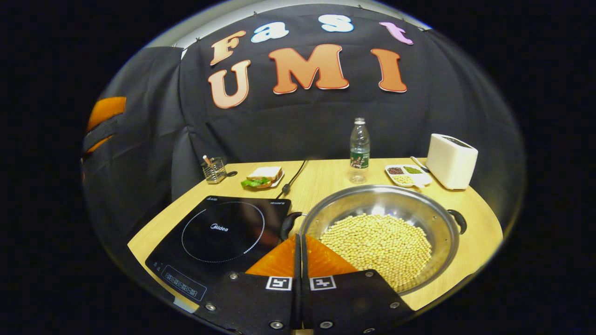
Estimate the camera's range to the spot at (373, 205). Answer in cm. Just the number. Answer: 27.9
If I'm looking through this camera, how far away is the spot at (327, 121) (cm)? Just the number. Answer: 66.7
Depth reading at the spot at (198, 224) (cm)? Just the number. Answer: 27.0
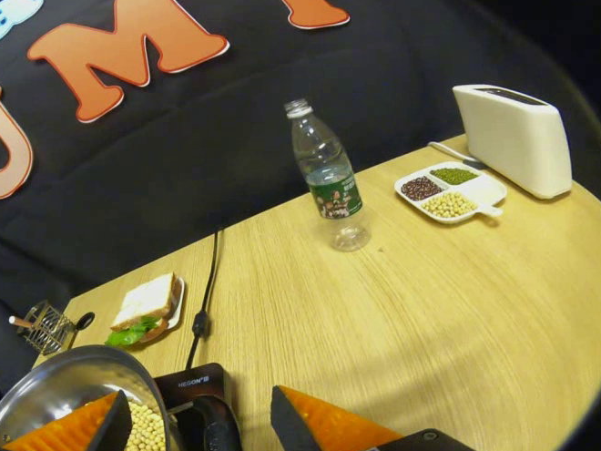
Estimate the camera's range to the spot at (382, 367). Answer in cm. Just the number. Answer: 24.2
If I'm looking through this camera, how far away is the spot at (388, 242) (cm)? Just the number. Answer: 40.3
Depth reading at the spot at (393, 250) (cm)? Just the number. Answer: 38.7
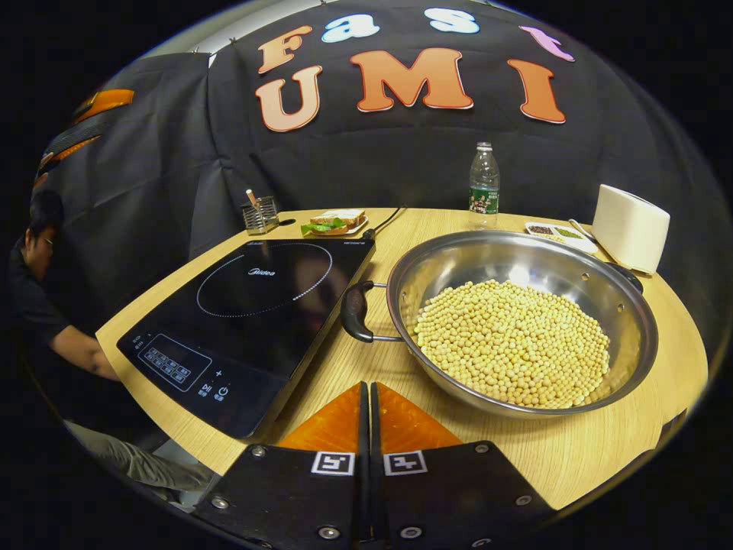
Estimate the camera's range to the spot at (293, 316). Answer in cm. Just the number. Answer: 22.5
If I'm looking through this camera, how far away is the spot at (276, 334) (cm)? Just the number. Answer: 20.3
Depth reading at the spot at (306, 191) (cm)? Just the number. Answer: 84.9
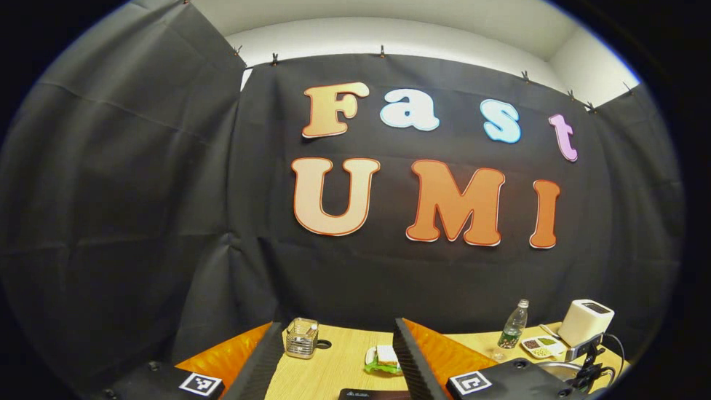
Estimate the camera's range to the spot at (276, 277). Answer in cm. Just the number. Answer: 81.2
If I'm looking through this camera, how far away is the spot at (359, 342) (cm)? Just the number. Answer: 59.1
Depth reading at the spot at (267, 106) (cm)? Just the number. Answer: 93.3
